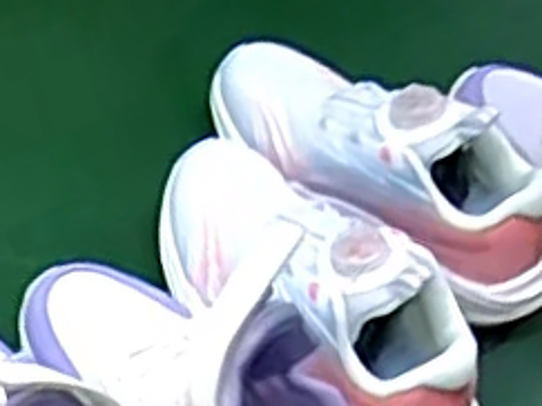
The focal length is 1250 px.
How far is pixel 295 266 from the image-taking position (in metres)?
0.644

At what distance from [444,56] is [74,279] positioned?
1.108ft

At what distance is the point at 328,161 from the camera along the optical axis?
72.1 cm

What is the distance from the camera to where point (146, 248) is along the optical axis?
2.389ft

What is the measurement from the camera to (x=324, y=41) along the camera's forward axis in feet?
2.847

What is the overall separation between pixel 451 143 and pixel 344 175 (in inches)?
2.59

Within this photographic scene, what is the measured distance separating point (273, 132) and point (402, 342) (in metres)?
0.150

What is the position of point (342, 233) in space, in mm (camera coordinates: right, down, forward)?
(36, 16, 647)

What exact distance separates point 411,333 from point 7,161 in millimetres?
268

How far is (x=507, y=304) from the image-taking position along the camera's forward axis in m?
0.712

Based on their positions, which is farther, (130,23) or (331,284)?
(130,23)

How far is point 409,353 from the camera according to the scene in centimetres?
66.7

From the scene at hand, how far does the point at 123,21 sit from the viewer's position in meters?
0.859

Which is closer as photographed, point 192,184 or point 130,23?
point 192,184

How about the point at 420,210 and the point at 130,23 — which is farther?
the point at 130,23

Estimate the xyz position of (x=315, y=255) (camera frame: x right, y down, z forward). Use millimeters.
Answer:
(22, 27, 643)

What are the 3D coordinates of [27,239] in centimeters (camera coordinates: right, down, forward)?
(-14.2, 2.1, 71.9)

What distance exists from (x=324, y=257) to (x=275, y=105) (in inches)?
5.27

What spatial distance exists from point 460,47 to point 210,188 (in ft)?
0.836

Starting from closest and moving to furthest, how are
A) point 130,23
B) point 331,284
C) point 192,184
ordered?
point 331,284
point 192,184
point 130,23

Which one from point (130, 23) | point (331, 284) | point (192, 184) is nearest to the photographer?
point (331, 284)

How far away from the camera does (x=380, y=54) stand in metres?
0.865

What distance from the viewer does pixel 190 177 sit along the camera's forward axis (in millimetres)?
708
